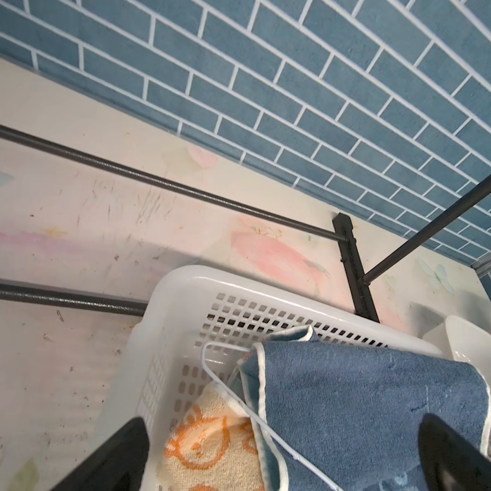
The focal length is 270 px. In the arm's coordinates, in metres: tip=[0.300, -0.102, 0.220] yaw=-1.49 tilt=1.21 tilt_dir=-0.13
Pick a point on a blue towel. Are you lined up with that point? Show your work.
Blue towel: pixel (357, 395)
Where the gripper would land if lowered straight down: (181, 463)
Error right in the image ~ 0.142 m
Error up in the image ~ 0.052 m
Image right, in the arm's axes = (cos(yaw), sin(yaw)) = (cos(-1.49), sin(-1.49)) = (0.081, -0.997)
Image up, in the arm's axes = (-sin(yaw), cos(yaw)) = (0.997, 0.081)
Move = error right * image right + error up * image up = 0.142 * (0.081, -0.997) + 0.052 * (0.997, 0.081) = (0.063, -0.137) m
New position = tip + move = (0.300, -0.102) + (0.063, -0.137) = (0.363, -0.239) m
Length of the move = sqrt(0.063**2 + (-0.137)**2) = 0.151 m
Lined up (within 0.02 m)? 0.151 >= 0.02, so no
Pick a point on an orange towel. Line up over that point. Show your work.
Orange towel: pixel (205, 441)
Where the gripper would land if lowered straight down: (181, 463)
Error right in the image ~ 0.015 m
Error up in the image ~ 0.014 m
Image right, in the arm's axes = (cos(yaw), sin(yaw)) = (cos(-1.49), sin(-1.49)) = (0.081, -0.997)
Image up, in the arm's axes = (-sin(yaw), cos(yaw)) = (0.997, 0.081)
Move = error right * image right + error up * image up = 0.015 * (0.081, -0.997) + 0.014 * (0.997, 0.081) = (0.015, -0.014) m
New position = tip + move = (0.300, -0.102) + (0.015, -0.014) = (0.315, -0.116) m
Length of the move = sqrt(0.015**2 + (-0.014)**2) = 0.021 m
Lined up before moving (within 0.02 m)? 0.021 >= 0.02, so no
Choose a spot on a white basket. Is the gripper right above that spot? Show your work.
White basket: pixel (196, 280)
Where the gripper would land if lowered straight down: (181, 463)
Error right in the image ~ -0.025 m, after correcting for the viewing angle (in raw pixels, the point is right of the landing spot)
Error up in the image ~ 0.111 m
Image right, in the arm's axes = (cos(yaw), sin(yaw)) = (cos(-1.49), sin(-1.49)) = (0.081, -0.997)
Image up, in the arm's axes = (-sin(yaw), cos(yaw)) = (0.997, 0.081)
Move = error right * image right + error up * image up = -0.025 * (0.081, -0.997) + 0.111 * (0.997, 0.081) = (0.109, 0.034) m
New position = tip + move = (0.300, -0.102) + (0.109, 0.034) = (0.409, -0.068) m
Length of the move = sqrt(0.109**2 + 0.034**2) = 0.114 m
Lined up (within 0.02 m)? 0.114 >= 0.02, so no
